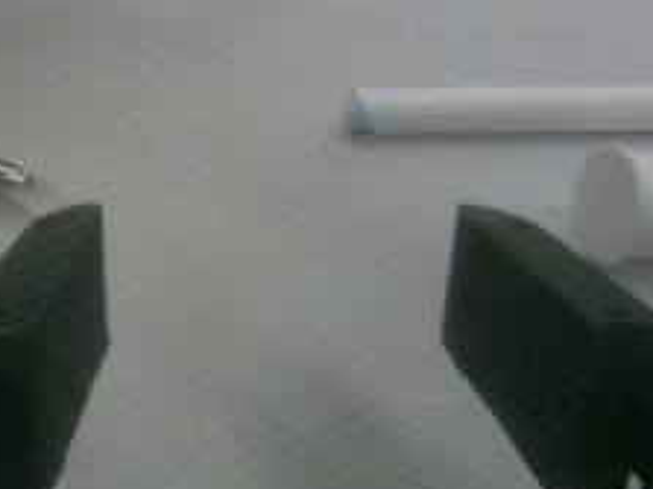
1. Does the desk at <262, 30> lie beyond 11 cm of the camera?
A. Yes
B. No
A
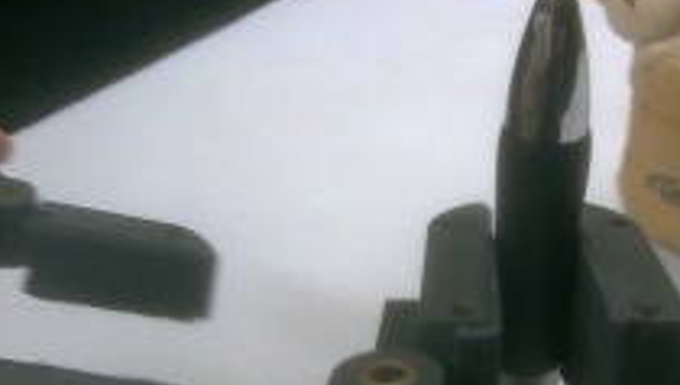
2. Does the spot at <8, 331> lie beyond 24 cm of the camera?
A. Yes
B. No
A
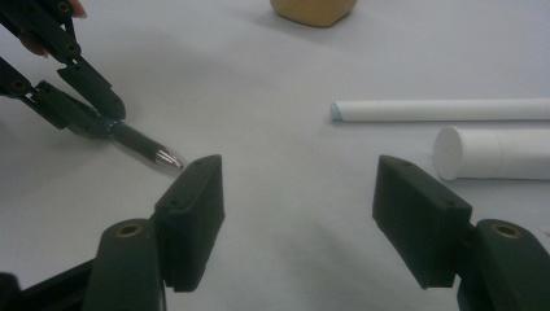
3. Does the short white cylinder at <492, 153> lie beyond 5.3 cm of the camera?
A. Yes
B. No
A
